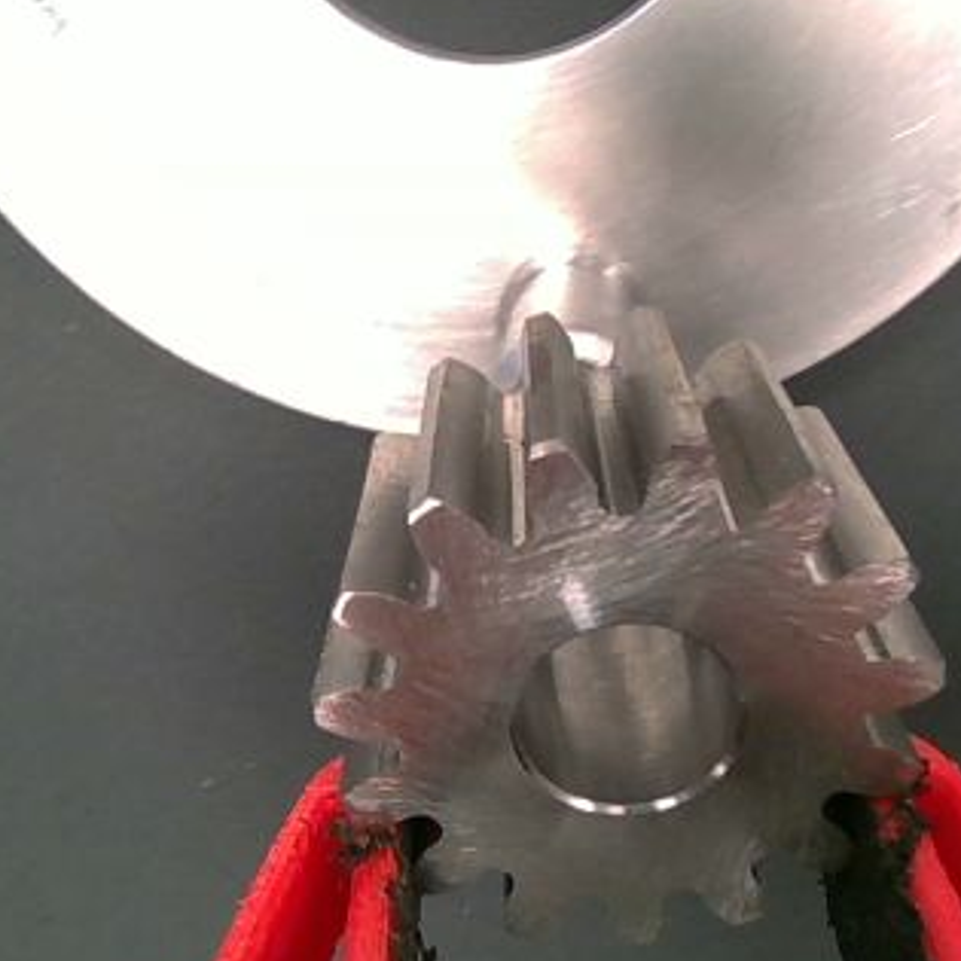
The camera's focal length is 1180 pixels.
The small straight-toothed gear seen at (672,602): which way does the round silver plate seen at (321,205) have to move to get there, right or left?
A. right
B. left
A
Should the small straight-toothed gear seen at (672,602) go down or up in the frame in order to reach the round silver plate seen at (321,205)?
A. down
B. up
B
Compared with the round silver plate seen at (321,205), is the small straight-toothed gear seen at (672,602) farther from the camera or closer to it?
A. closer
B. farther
A
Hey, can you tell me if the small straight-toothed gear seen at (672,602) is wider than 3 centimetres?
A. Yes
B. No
A
